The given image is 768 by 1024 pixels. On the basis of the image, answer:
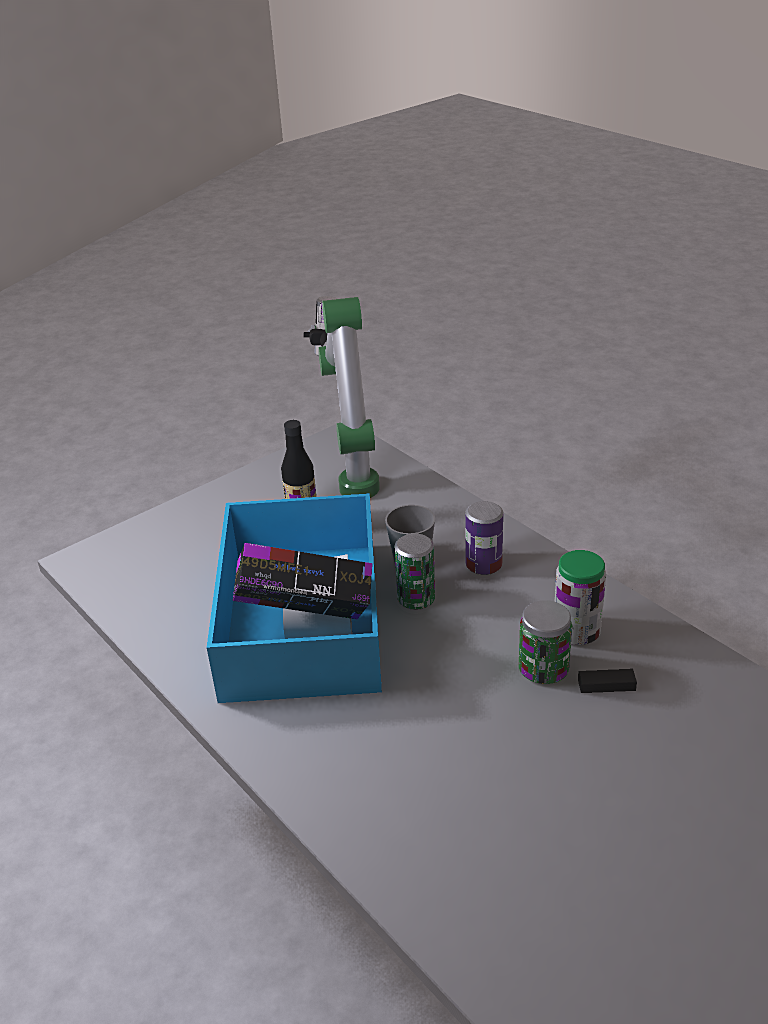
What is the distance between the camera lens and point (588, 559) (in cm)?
168.2

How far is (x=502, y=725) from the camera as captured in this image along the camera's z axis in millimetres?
1600

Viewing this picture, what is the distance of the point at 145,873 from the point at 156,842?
0.081 meters

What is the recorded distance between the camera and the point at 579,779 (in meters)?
1.510

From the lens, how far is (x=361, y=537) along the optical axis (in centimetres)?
195.4

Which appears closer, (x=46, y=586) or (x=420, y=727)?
(x=420, y=727)

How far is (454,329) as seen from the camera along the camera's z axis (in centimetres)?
439.3

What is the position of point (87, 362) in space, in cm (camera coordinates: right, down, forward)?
(-121.2, -61.1, 430.9)

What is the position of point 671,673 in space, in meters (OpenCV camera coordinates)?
(0.456, 0.256, 1.671)

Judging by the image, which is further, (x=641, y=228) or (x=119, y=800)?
(x=641, y=228)

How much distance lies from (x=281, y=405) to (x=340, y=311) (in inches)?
78.87

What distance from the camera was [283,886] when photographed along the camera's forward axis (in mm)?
2266

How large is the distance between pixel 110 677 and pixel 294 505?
3.811ft

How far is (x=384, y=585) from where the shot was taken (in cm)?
188.1

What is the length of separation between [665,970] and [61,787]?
1.671 metres

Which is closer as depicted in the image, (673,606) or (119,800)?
(119,800)

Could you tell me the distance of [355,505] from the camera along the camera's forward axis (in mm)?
1911
